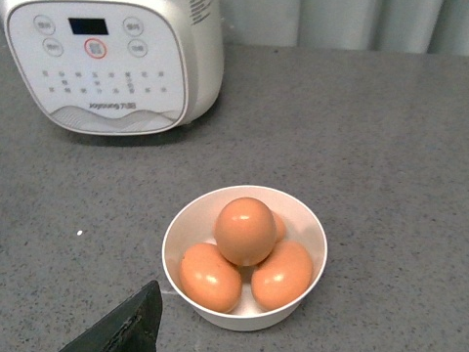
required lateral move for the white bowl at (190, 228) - Left
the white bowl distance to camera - 307 millimeters
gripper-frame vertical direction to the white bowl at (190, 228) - Down
